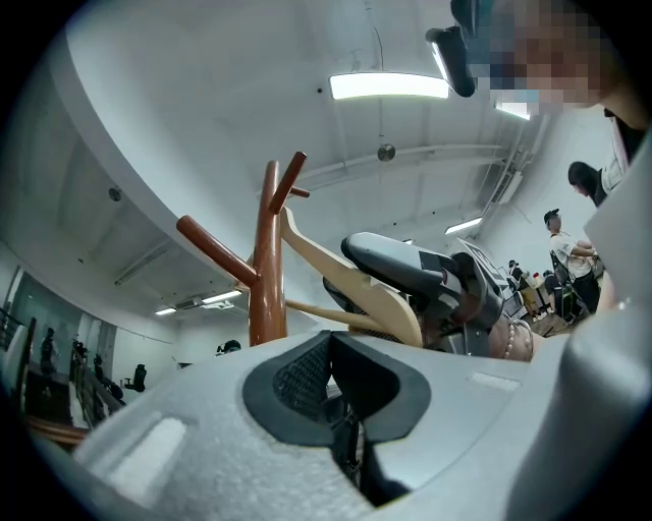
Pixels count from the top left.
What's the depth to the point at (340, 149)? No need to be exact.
1.84 m.
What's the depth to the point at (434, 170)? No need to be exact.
2.18 m.
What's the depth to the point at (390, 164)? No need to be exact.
2.02 m.
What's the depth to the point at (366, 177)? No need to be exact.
2.19 m.
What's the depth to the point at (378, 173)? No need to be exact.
2.09 m.
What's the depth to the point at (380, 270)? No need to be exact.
0.10 m.
